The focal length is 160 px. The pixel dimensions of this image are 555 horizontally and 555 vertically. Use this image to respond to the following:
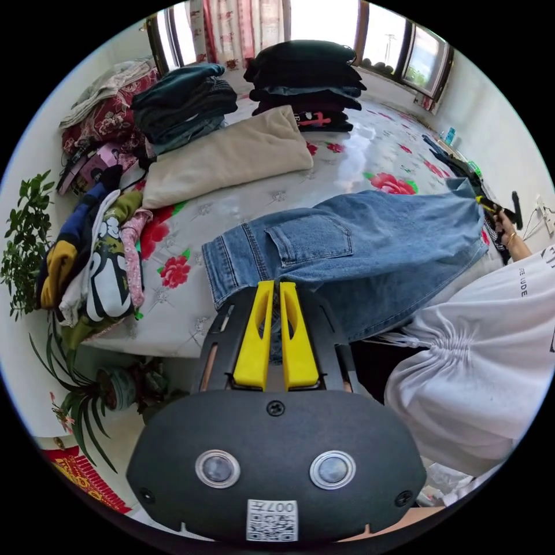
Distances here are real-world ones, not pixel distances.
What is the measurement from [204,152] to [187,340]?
54.5 centimetres

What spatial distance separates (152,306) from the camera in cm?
29.2

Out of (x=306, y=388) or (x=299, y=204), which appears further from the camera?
(x=299, y=204)

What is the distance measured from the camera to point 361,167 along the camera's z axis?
1.413 feet

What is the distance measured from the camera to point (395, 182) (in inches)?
16.35

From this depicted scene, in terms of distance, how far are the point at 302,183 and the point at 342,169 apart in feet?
0.535

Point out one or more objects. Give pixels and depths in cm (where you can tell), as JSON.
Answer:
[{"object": "light blue jeans", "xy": [359, 231]}, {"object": "plant", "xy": [23, 243]}, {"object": "beige cloth", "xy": [230, 153], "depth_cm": 38.8}]

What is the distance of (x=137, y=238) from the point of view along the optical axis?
0.321 metres

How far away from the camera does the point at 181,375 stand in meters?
0.994

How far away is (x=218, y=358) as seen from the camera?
6.8cm

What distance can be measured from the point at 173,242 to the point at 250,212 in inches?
8.01

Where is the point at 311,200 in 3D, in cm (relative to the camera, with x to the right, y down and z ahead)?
(8.0, -20.6, 37.5)

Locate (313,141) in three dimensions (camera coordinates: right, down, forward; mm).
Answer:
(126, -535, 477)

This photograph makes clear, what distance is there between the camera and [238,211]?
1.199 feet

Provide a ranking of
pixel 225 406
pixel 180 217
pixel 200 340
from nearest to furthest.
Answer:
pixel 225 406 → pixel 200 340 → pixel 180 217

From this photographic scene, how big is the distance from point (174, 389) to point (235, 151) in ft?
5.002

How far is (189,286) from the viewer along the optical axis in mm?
307

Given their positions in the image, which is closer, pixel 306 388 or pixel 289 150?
pixel 306 388
